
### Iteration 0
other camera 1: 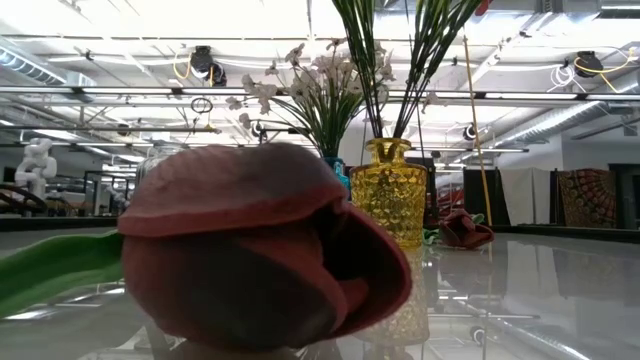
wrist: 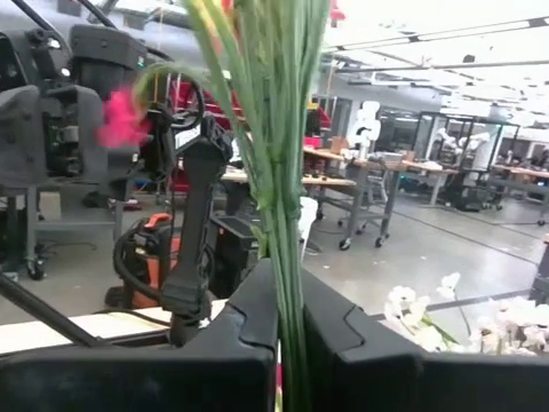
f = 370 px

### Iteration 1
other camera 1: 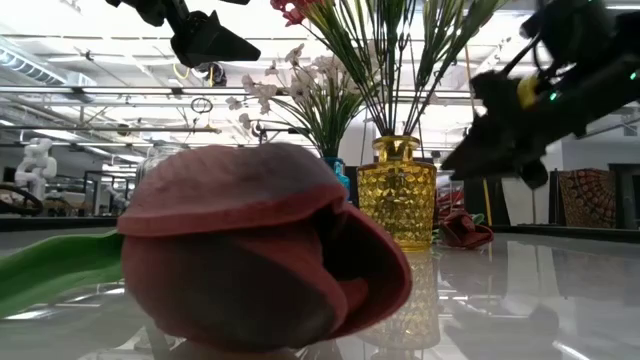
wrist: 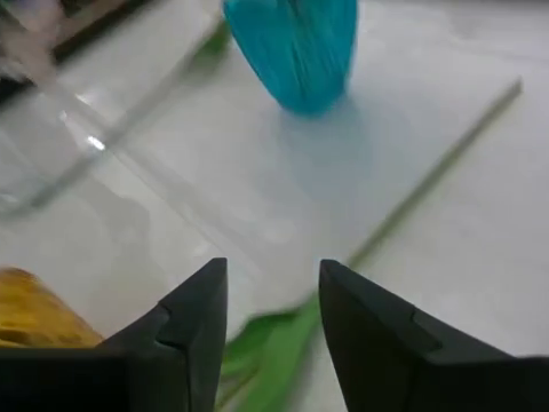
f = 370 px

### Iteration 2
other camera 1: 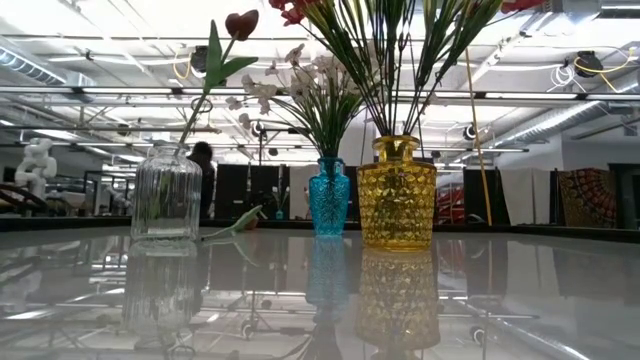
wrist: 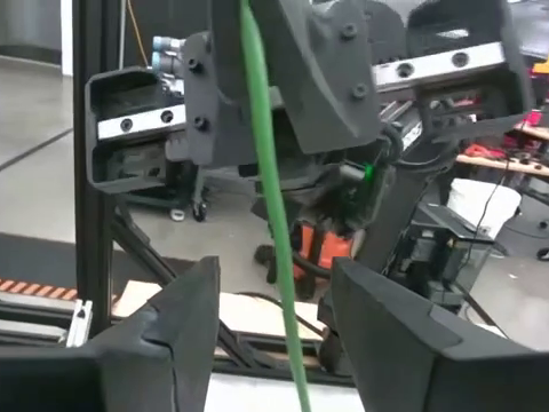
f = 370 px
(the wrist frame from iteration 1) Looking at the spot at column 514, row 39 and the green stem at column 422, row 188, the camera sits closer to the green stem at column 422, row 188.
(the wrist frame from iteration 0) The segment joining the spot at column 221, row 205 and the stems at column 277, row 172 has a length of 135.5 in.
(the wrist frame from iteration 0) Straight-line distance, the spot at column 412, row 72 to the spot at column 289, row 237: 219.5 in.
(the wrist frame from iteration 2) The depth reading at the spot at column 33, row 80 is 193.8 in.
